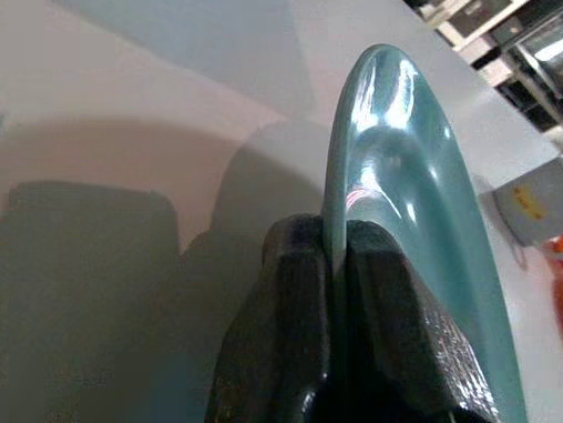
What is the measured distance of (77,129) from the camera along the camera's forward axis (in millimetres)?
125

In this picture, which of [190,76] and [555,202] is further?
[555,202]

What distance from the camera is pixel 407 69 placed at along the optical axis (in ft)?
0.567

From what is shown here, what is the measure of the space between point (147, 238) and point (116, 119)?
1.52 inches

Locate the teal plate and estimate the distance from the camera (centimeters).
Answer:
(403, 182), 20.6 centimeters

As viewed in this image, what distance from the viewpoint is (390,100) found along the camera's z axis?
0.579 feet

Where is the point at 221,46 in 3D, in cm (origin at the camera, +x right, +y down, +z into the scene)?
(-2.7, -7.4, 20.0)

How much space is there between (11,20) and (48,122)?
0.116 feet

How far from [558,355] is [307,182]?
0.295 metres

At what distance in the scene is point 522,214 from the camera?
430 millimetres

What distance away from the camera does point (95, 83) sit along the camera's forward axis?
0.138m

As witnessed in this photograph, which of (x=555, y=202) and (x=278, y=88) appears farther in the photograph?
(x=555, y=202)

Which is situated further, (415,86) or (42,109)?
(415,86)

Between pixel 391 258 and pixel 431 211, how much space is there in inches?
6.03

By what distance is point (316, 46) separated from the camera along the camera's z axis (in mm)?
276

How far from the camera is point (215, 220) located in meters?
0.149

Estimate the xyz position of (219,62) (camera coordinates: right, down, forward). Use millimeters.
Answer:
(-26, -64, 192)

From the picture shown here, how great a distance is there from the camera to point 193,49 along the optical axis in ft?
0.605
